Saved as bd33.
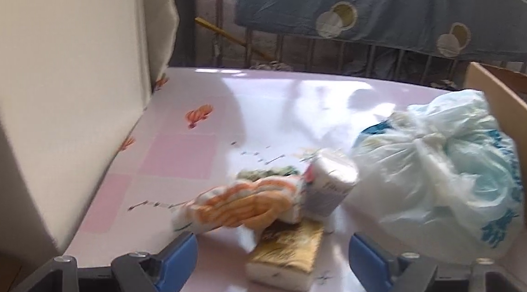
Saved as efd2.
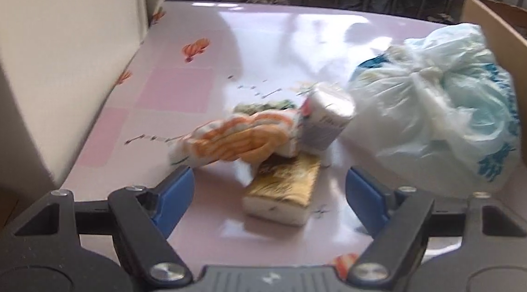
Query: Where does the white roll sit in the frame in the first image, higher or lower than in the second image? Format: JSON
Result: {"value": "lower"}
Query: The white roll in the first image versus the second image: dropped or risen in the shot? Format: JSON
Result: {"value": "dropped"}
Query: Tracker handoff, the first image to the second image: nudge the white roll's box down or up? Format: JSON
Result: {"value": "up"}
